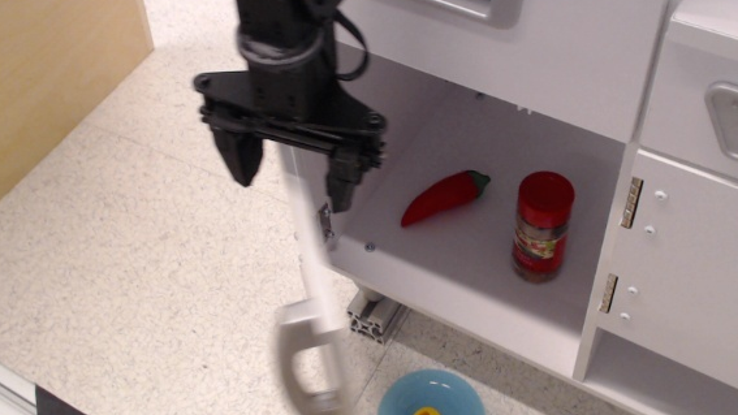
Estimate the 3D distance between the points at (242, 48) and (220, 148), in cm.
8.2
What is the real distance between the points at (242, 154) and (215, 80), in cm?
4.5
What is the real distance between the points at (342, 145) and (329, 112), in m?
0.02
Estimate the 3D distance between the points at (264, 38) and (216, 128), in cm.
7.6
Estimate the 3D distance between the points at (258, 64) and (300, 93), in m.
0.03
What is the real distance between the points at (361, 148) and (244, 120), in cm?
6.5
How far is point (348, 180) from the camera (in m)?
0.41
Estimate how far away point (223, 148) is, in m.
0.42
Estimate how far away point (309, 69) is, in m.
0.38
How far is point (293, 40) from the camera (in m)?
0.35
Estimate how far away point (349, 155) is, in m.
0.40
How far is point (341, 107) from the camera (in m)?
0.40
